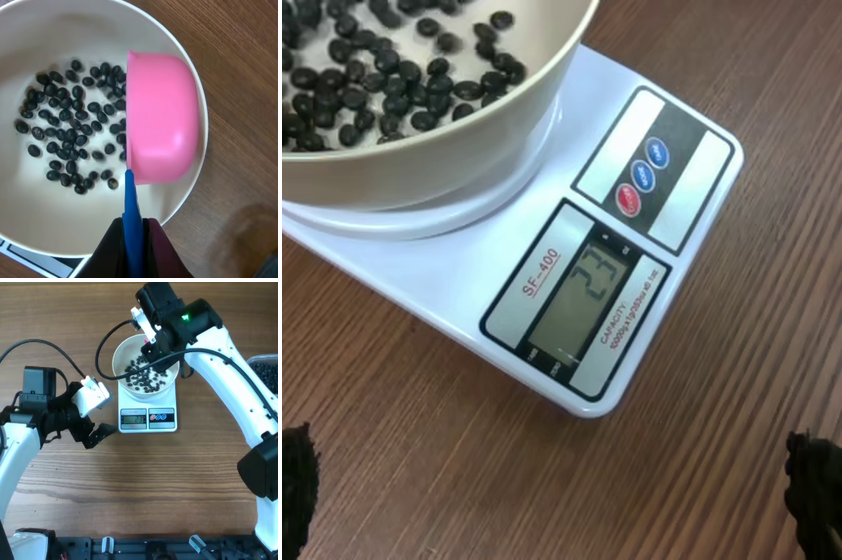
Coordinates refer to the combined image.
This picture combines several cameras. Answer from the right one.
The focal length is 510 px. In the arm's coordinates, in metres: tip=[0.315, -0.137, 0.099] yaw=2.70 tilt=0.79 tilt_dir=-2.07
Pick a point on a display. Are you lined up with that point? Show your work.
Display: pixel (590, 295)
Spot straight below the gripper: (545, 459)
Gap right in the picture ≈ 0.018 m
Gap up in the picture ≈ 0.064 m
Picture right, in the arm's axes = (cos(yaw), sin(yaw)) = (cos(2.70), sin(2.70)) = (-0.904, 0.427)
Picture up, in the arm's axes = (-sin(yaw), cos(yaw)) = (-0.427, -0.904)
Move = gap right × picture right + gap up × picture up = 0.018 × (-0.904, 0.427) + 0.064 × (-0.427, -0.904) = (-0.044, -0.050) m
Target = tip + move = (0.315, -0.137) + (-0.044, -0.050) = (0.271, -0.187) m
Length of the move = √((-0.044)² + (-0.050)²) = 0.067 m
Lined up (within 0.02 m)? 0.067 ≥ 0.02, so no
